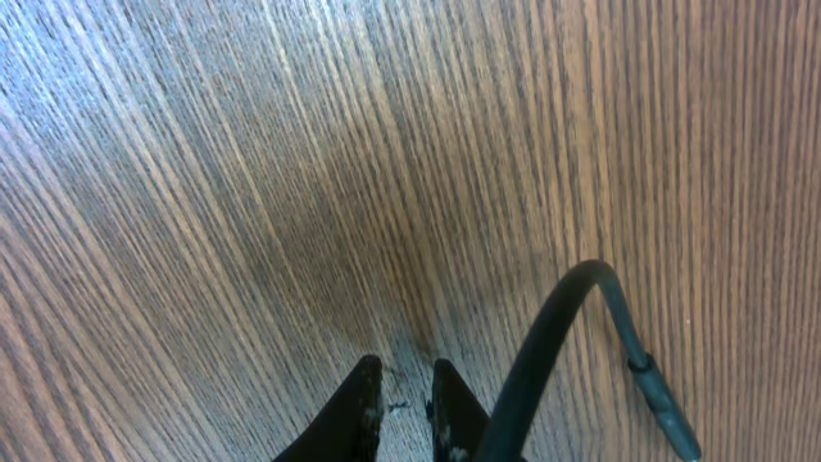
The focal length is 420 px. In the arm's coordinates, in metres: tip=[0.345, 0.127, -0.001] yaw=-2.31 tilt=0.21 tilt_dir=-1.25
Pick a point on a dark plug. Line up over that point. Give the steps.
Dark plug: pixel (661, 410)
Where the gripper would land: (402, 348)
Error right in the image ≈ 0.074 m
Error up in the image ≈ -0.022 m
Image right, in the arm's axes = (cos(yaw), sin(yaw)) = (cos(-2.31), sin(-2.31)) = (-0.674, -0.739)
Image up, in the arm's axes = (-sin(yaw), cos(yaw)) = (0.739, -0.674)
Move = error right · image right + error up · image up = 0.074 · (-0.674, -0.739) + (-0.022) · (0.739, -0.674) = (-0.066, -0.040) m
Target = tip + move = (0.345, 0.127) + (-0.066, -0.040) = (0.279, 0.087) m
Length of the move = √((-0.066)² + (-0.040)²) = 0.077 m
Lined up before the move (within 0.02 m)? 0.077 ≥ 0.02, so no
